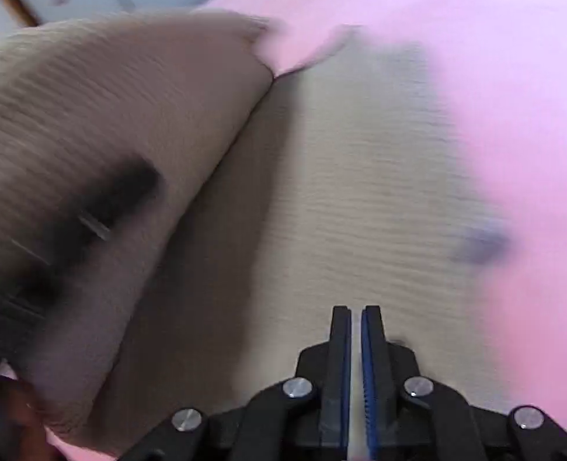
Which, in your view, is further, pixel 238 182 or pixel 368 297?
pixel 238 182

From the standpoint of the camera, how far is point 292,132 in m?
0.241

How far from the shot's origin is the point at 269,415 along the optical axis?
0.070 metres

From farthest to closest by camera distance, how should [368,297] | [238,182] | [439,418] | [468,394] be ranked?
1. [238,182]
2. [368,297]
3. [468,394]
4. [439,418]

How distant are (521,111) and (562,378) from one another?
0.142 m

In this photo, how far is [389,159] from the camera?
0.187 meters

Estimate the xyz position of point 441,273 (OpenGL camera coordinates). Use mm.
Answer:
(65, -18, -138)

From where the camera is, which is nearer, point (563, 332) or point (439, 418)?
point (439, 418)

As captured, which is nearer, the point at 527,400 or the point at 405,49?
the point at 527,400

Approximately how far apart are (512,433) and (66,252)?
15.0cm

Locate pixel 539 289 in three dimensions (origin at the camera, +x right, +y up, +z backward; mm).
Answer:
(99, -24, -112)

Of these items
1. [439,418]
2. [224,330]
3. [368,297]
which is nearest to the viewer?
[439,418]

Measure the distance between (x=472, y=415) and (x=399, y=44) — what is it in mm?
283

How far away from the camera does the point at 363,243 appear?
0.165 m

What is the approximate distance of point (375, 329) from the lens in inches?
4.03

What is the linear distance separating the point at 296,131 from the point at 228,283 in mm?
115

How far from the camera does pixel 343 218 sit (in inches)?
7.09

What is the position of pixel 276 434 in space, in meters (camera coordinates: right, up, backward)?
(-0.003, -0.041, -0.064)

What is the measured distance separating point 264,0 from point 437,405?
78.6cm

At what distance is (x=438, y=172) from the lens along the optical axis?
16.4 centimetres

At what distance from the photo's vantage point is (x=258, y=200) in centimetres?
21.6

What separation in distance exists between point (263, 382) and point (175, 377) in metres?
0.049

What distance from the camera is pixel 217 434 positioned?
70 mm
